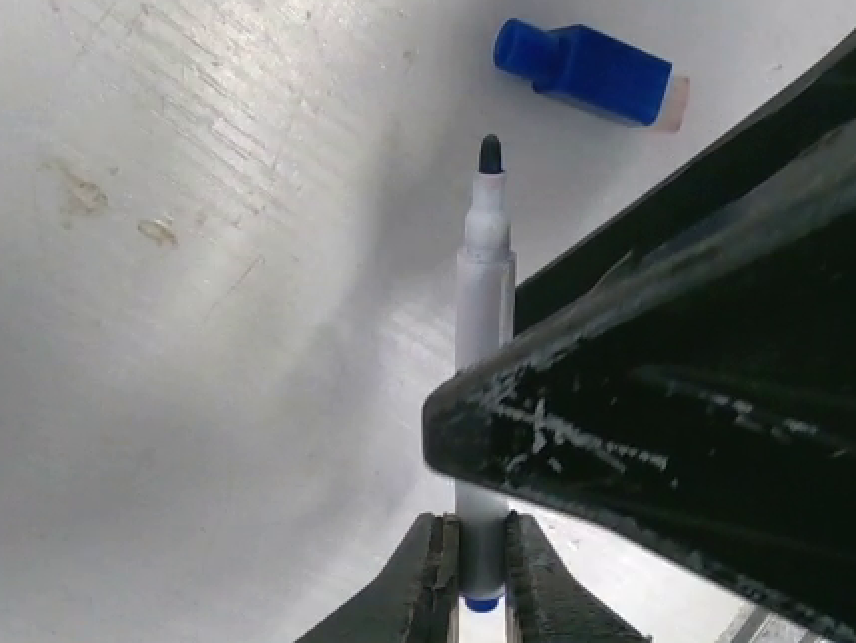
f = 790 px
Hey, how wide's the blue cap near (525,50) in mm?
Answer:
12 mm
What's the camera depth reading for the blue cap near (525,50) in mm?
Answer:
142 mm
